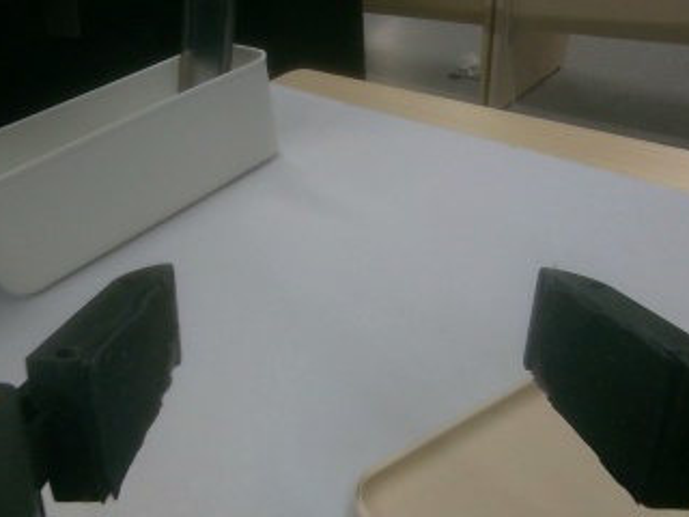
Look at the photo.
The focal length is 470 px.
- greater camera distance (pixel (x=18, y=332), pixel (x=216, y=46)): Pixel (x=216, y=46).
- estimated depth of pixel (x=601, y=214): 0.336 metres.
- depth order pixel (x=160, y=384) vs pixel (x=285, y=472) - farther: Pixel (x=285, y=472).
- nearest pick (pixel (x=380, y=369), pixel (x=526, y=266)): Pixel (x=380, y=369).
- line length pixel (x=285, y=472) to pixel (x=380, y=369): 0.074 metres.
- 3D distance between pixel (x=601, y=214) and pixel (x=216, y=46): 0.332 metres.
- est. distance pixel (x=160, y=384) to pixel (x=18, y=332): 0.299 metres.
